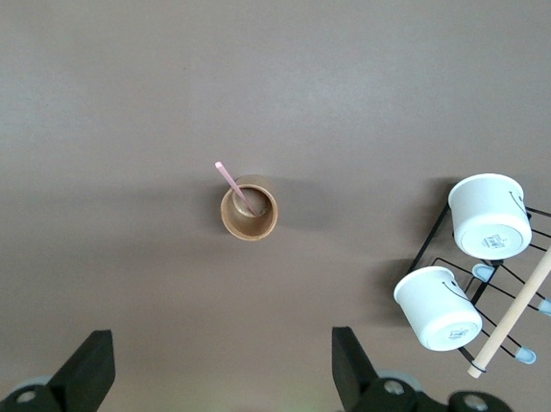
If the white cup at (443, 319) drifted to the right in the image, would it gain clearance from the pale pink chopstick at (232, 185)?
yes
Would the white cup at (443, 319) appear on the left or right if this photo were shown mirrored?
left
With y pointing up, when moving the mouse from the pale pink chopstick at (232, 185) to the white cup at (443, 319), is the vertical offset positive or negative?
negative
